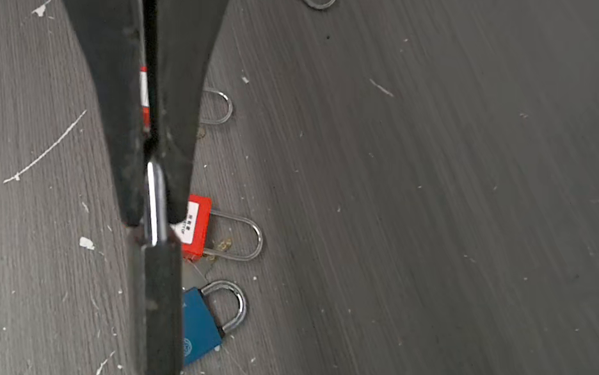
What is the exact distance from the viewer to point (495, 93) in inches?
17.47

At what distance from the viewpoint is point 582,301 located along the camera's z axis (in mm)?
398

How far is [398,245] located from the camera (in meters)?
0.358

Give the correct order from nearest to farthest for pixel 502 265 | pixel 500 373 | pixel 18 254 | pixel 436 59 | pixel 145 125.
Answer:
pixel 145 125
pixel 18 254
pixel 500 373
pixel 502 265
pixel 436 59

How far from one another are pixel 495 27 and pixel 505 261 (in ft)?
0.690

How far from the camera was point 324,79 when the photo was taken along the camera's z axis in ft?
1.264

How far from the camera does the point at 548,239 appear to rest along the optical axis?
1.337ft

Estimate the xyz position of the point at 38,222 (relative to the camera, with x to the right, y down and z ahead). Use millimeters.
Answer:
(-178, 23, 260)

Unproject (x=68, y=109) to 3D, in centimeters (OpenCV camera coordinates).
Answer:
(-17.4, -5.6, 29.3)

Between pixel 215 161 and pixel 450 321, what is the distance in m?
0.196

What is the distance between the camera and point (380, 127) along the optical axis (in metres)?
0.388

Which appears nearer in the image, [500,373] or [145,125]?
[145,125]

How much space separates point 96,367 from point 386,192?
24.5cm

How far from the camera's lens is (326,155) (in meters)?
0.361

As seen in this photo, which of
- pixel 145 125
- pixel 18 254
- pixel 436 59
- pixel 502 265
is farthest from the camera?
pixel 436 59

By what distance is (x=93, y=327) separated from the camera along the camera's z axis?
10.01 inches

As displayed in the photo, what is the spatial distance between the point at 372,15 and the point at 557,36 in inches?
7.06

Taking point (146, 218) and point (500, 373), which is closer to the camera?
point (146, 218)

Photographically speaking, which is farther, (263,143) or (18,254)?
(263,143)

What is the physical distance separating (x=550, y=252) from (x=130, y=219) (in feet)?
1.254

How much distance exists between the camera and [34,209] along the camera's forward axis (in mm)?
261

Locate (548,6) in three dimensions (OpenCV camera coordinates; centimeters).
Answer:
(22.3, -16.2, 50.5)

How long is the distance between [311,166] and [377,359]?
13.4 centimetres
